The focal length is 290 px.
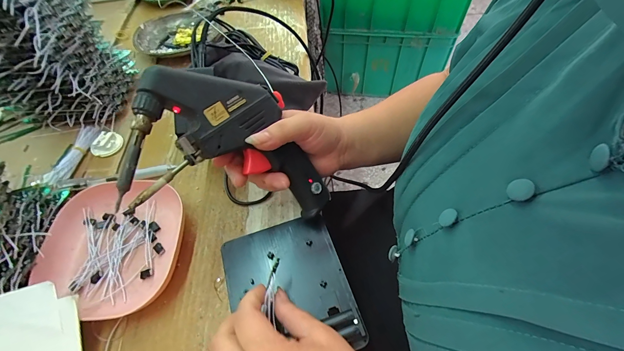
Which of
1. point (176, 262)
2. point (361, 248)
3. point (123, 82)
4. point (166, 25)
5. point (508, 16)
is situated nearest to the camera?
point (508, 16)

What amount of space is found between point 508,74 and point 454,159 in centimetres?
6.2

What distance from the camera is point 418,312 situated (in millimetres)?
175

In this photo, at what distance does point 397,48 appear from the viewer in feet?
4.25

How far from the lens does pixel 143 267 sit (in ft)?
0.98

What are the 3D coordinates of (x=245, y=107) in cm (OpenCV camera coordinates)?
(-5.8, -5.9, 25.4)

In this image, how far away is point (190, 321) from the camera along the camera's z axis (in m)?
0.27

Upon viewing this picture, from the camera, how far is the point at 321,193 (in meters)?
0.30

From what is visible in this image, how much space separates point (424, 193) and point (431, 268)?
0.179 feet

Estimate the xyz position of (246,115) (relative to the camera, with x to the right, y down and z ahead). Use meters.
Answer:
(-0.057, -0.052, 0.255)

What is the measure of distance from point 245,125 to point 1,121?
403mm

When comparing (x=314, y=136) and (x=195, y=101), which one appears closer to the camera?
(x=195, y=101)

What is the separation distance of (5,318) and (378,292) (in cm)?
33.1

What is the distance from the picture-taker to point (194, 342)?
0.26 metres

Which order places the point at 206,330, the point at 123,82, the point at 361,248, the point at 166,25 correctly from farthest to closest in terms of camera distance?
1. the point at 166,25
2. the point at 123,82
3. the point at 361,248
4. the point at 206,330

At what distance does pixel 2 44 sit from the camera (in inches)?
11.65

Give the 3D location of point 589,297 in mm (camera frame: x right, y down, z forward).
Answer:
(112, 49, 118)

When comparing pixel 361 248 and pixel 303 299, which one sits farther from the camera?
pixel 361 248

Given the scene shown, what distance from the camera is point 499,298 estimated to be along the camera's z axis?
14.1 centimetres

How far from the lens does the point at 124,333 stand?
0.882 ft

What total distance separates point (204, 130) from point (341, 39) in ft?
4.15

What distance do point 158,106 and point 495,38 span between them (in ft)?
0.81
